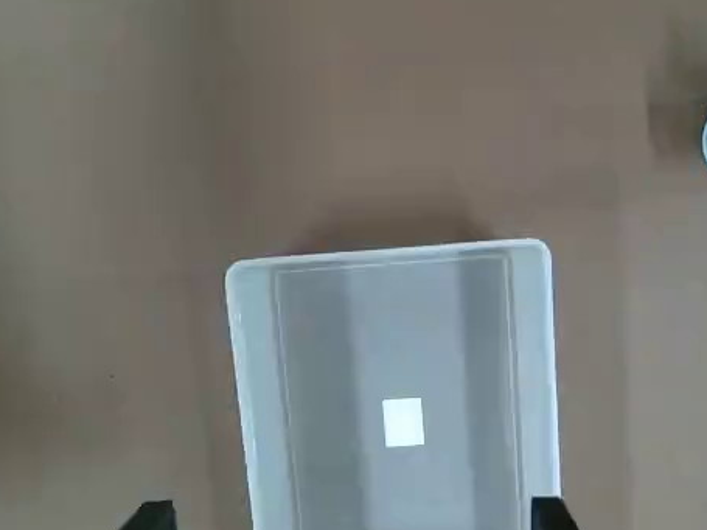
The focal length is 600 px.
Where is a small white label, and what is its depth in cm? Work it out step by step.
Position in the image: (401, 412)
Opposite edges: (401, 398), (404, 446)
Apparent size = √((404 - 401)² + (446 - 398)²) = 48 px
True size ≈ 4.5 cm
Depth = focal length · true size / apparent size = 600 · 4.5 / 48 = 56.2 cm
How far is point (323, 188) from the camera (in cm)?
52.6
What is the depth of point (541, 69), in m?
0.512
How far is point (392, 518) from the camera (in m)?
0.561
